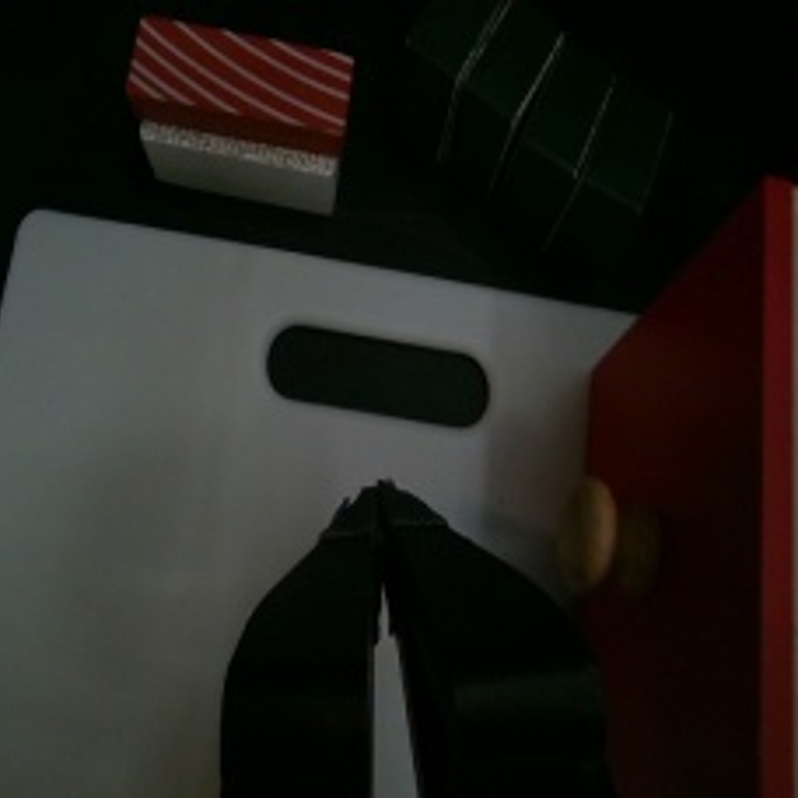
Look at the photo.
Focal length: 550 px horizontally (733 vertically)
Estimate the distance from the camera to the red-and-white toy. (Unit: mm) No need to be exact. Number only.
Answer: 203
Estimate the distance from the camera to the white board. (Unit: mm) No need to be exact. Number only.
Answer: 201
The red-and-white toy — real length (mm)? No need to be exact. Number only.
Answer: 81
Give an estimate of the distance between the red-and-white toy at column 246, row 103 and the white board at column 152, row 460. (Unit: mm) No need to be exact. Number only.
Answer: 105
